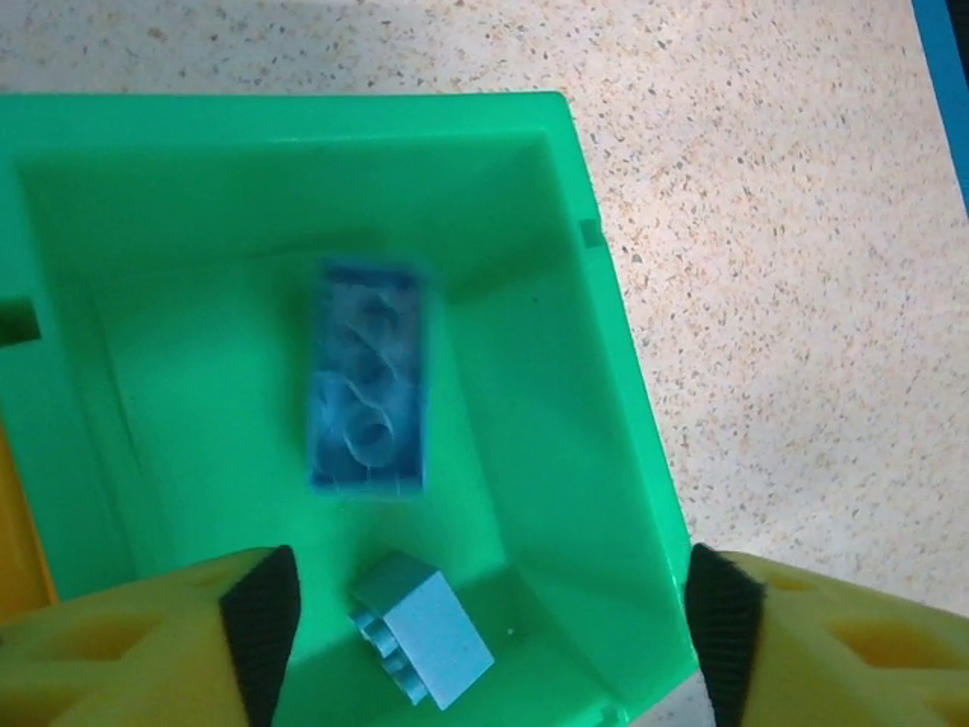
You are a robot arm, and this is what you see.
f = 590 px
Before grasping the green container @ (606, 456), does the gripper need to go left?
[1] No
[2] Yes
1
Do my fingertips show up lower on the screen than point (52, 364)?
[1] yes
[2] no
1
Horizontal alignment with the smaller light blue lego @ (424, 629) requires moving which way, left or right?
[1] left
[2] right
1
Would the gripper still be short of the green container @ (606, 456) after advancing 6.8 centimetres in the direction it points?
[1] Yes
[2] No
2
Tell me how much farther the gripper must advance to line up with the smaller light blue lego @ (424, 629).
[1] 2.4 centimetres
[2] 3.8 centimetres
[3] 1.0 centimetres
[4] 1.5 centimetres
2
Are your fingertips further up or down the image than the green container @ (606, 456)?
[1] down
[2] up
1
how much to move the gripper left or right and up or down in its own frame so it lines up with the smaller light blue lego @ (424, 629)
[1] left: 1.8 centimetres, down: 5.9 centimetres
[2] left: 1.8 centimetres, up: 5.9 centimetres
1
